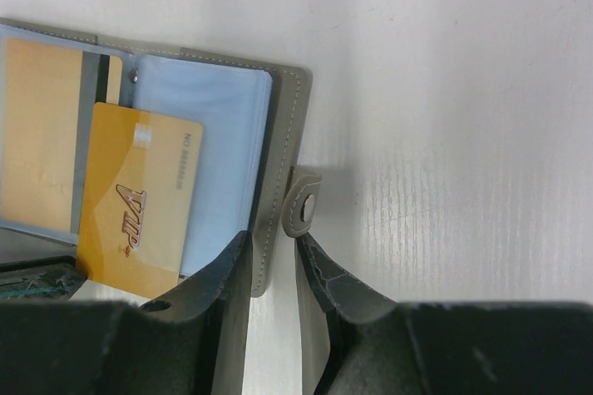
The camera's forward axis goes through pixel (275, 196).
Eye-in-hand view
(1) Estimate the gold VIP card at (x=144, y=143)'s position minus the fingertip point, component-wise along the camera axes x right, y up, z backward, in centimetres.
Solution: [-5.7, 4.0, -0.9]
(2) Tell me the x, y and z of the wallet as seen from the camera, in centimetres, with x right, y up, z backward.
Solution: [-1.3, 4.2, -14.8]
